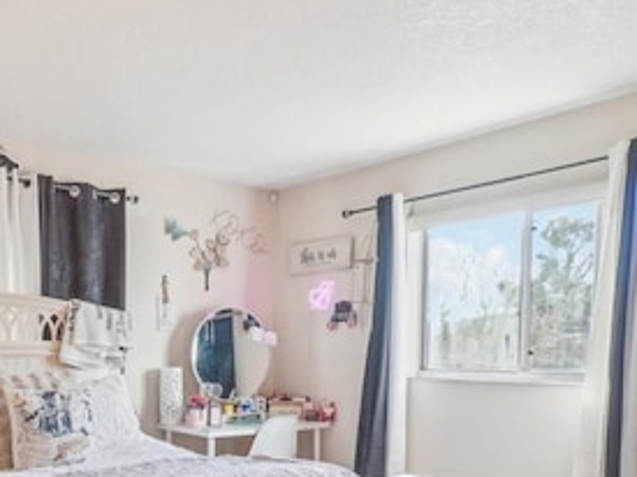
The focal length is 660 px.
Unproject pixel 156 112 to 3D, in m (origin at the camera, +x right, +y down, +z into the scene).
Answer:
(-0.79, -0.59, 3.14)

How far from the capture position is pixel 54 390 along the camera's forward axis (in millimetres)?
2593

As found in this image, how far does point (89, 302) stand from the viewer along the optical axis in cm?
351

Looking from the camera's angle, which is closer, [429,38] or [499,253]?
[429,38]

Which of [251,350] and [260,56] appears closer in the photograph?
[260,56]

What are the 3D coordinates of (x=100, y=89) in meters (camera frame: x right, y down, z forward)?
(-0.96, -0.64, 2.83)

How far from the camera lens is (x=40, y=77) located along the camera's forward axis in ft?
8.77

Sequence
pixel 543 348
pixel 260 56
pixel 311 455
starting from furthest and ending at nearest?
pixel 311 455 > pixel 543 348 > pixel 260 56

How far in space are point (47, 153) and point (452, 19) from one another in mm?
2295

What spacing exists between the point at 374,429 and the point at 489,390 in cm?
67

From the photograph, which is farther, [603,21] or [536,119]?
[536,119]

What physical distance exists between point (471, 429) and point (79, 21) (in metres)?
2.72

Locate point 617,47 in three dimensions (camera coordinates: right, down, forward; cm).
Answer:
(106, -68, 272)

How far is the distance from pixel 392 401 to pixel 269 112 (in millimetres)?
1733

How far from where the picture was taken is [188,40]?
2.44m

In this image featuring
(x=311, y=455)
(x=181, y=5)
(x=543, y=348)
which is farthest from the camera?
(x=311, y=455)

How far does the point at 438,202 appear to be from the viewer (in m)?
3.84

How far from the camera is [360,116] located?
3.33m

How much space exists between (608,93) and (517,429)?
1606mm

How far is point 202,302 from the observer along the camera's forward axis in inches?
167

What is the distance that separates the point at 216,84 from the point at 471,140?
1539 mm

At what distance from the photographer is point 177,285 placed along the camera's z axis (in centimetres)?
412

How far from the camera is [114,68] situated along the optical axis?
264cm
